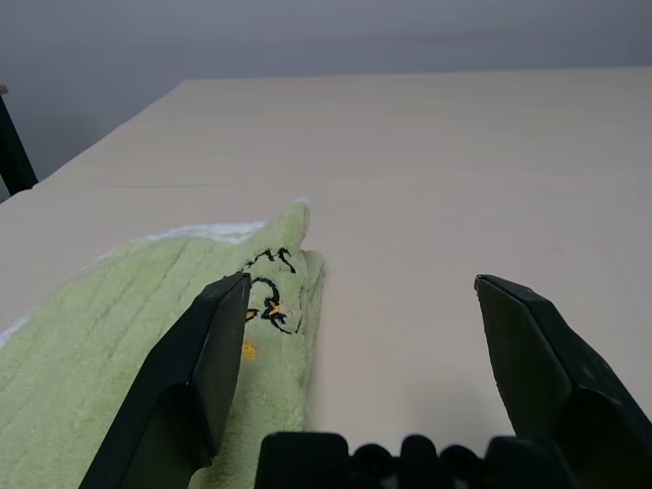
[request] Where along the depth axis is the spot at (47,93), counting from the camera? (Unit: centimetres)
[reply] 105.6
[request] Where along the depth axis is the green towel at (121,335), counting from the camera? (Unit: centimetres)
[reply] 16.3
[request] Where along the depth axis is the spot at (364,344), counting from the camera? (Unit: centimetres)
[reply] 21.8
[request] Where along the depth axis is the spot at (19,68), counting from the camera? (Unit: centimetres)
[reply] 103.6
